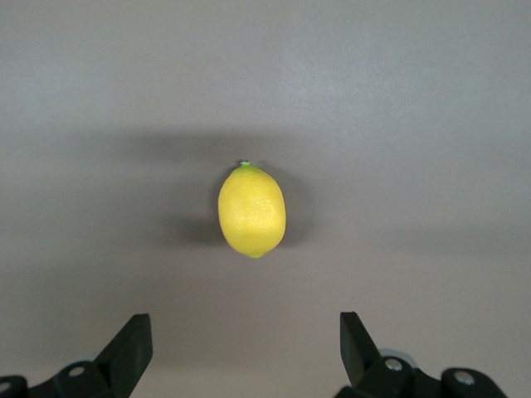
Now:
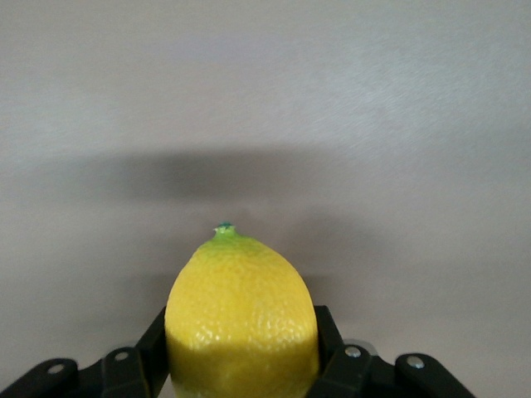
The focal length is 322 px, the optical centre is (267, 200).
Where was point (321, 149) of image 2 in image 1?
[265, 167]
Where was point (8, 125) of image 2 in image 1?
[101, 140]
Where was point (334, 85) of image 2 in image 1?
[274, 136]
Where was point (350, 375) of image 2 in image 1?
on the gripper
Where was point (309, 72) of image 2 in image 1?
[261, 128]
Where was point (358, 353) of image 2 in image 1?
on the gripper
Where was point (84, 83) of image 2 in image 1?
[145, 122]
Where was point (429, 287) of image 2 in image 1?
[317, 240]
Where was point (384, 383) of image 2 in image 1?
on the gripper
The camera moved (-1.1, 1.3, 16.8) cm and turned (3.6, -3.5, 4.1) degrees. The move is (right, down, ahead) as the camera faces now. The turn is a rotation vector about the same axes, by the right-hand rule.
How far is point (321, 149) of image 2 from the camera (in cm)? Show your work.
Same point in image 1: (265, 167)
Lens distortion: small
Without the rotation = (265, 167) rotated by (-3.6, 3.5, -4.1) degrees = (283, 187)
Shift in x = 283 - 321 = -38 px
Pixels from centre = 283 - 267 = 16 px
Depth = (focal length · move right - pixels from centre · move ahead) / shift = (322 · (-1.1) - 16 · 16.8) / (-38) = (-354.2 - 268.8) / (-38) = -623 / (-38) = 16.4 cm
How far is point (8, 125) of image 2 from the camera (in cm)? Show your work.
Same point in image 1: (101, 140)
Lens distortion: small
Without the rotation = (101, 140) rotated by (-3.6, 3.5, -4.1) degrees = (123, 173)
Shift in x = 123 - 8 = 115 px
Pixels from centre = 123 - 267 = -144 px
Depth = (focal length · move right - pixels from centre · move ahead) / shift = (322 · (-1.1) - (-144) · 16.8) / 115 = (-354.2 - (-2419.2)) / 115 = 2065 / 115 = 18.0 cm
